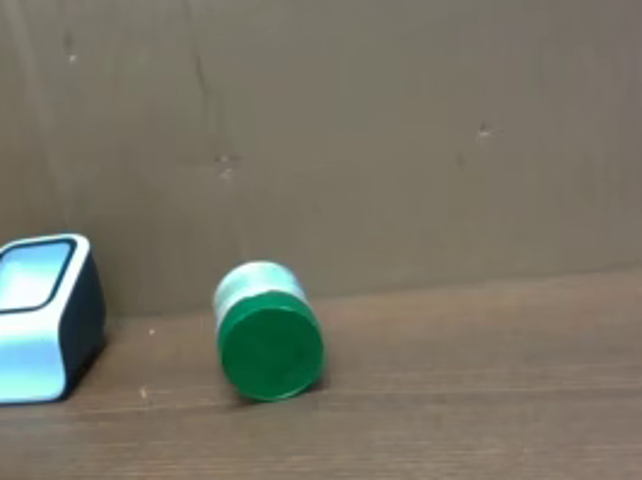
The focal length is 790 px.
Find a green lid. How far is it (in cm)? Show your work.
Position in the image: (271, 334)
Opposite edges: (223, 356), (320, 335)
Size in the image = sqrt((320 - 223)^2 + (356 - 335)^2) = 99 px
Actual size: about 6.2 cm
Depth = focal length * actual size / size in the image = 790 * 6.2 / 99 = 49.5 cm
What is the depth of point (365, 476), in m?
0.42
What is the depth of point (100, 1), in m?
0.58
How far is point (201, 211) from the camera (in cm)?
63.7
